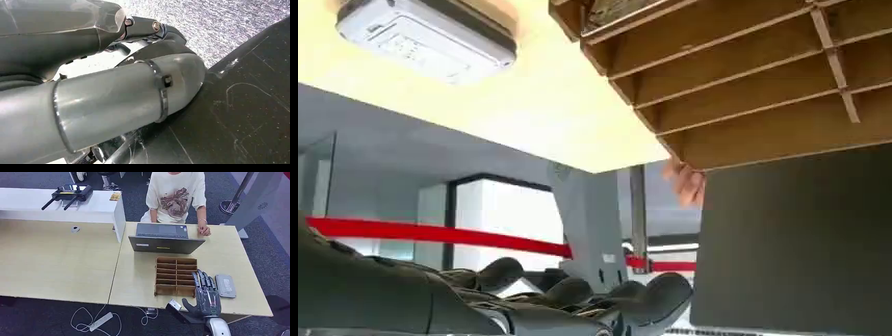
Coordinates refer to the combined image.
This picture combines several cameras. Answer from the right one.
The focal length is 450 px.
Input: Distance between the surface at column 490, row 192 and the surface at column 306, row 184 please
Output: 56.1 inches
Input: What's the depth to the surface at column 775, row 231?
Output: 12.1 inches
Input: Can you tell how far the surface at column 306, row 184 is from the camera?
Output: 115.4 inches
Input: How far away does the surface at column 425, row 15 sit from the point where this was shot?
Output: 12.4 inches
